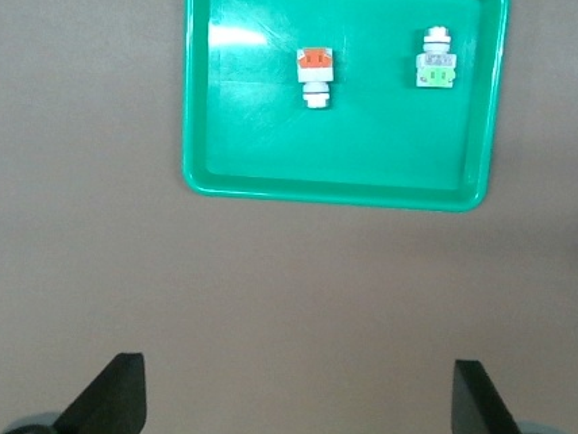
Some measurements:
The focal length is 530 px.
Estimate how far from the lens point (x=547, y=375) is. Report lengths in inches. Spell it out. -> Twenty-five inches.
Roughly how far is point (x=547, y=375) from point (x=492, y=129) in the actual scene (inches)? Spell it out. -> Thirteen inches.
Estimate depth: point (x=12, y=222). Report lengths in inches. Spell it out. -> Twenty-five inches.
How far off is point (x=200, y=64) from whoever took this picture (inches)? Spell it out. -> Twenty-two inches.
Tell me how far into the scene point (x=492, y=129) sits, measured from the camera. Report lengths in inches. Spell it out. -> Twenty-two inches.
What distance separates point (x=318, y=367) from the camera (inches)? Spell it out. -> Twenty-six inches.
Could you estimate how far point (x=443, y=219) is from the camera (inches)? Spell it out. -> Twenty-four inches.
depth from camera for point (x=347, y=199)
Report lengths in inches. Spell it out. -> Twenty-three inches.
